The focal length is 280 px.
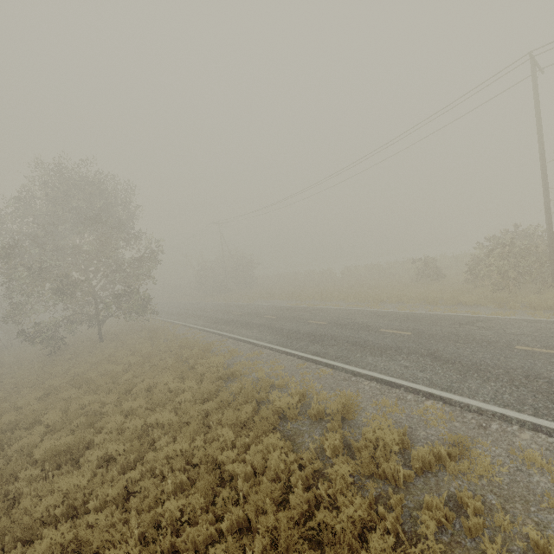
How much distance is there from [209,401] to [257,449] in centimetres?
378

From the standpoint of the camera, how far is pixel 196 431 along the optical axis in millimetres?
8016

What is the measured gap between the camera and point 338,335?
13414 millimetres

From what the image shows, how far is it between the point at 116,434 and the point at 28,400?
6.92m

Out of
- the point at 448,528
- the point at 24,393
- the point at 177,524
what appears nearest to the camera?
the point at 448,528

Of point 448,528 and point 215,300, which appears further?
point 215,300

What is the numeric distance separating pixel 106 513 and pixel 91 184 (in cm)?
2012

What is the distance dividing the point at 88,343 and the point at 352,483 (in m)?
25.6

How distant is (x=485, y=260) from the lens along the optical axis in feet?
56.9

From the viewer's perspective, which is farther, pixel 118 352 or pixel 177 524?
pixel 118 352

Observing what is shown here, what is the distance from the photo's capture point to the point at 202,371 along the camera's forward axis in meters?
12.3

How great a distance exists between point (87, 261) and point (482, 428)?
22763 mm

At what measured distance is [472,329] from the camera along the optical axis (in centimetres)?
1105

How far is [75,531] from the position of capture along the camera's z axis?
5301 mm

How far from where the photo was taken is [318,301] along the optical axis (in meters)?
24.3

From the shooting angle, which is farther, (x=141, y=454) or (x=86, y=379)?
(x=86, y=379)

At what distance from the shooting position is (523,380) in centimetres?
718

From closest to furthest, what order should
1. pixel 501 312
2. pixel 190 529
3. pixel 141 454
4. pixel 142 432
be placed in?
pixel 190 529 < pixel 141 454 < pixel 142 432 < pixel 501 312

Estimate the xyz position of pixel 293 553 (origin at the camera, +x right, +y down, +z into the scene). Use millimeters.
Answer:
(248, 4286, 4293)

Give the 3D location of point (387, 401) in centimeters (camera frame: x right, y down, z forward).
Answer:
(301, 339, 755)

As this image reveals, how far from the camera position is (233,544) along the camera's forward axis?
15.9 feet

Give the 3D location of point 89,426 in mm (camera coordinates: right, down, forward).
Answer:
(-6290, 5012, 9297)

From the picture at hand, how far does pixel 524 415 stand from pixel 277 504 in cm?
560
